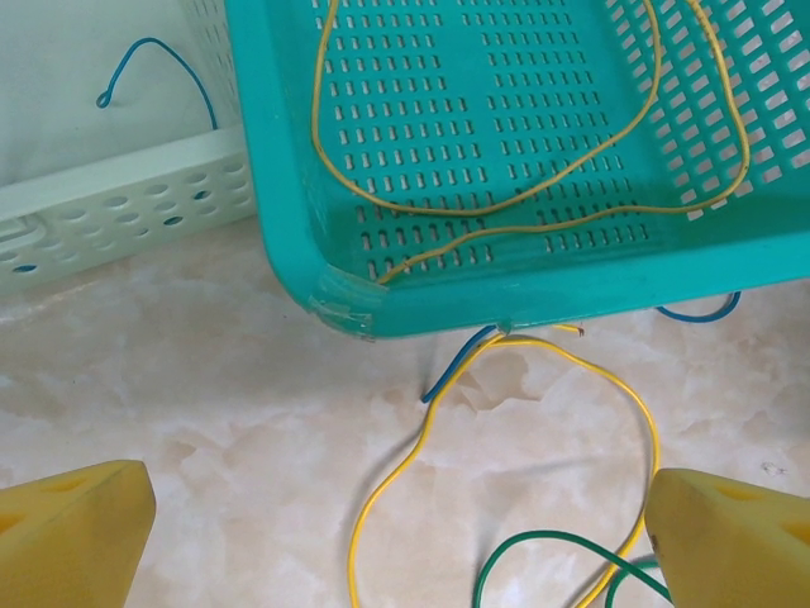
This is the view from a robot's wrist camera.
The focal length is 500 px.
<question>Suppose someone pokes the pale green basket near <128, 203> so it slides left in the picture; does it go toward the centre or away from the centre of the frame?</question>
<answer>away from the centre</answer>
<question>If you ran np.flipud on the photo, which side would the pale green basket near <128, 203> appear on, right or left?</question>
<answer>left</answer>
